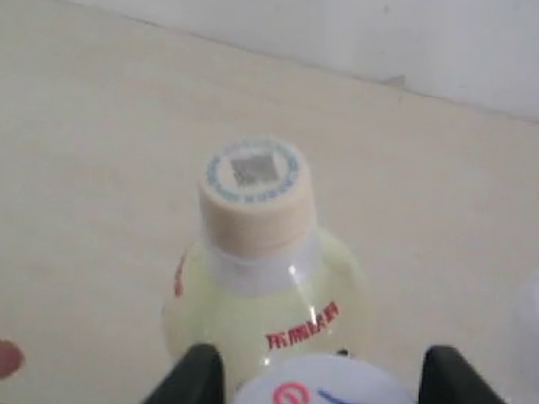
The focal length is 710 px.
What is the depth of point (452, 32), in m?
0.564
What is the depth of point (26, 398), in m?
0.388
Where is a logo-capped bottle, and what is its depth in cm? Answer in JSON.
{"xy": [268, 290], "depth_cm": 19.4}
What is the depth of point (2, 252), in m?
0.471
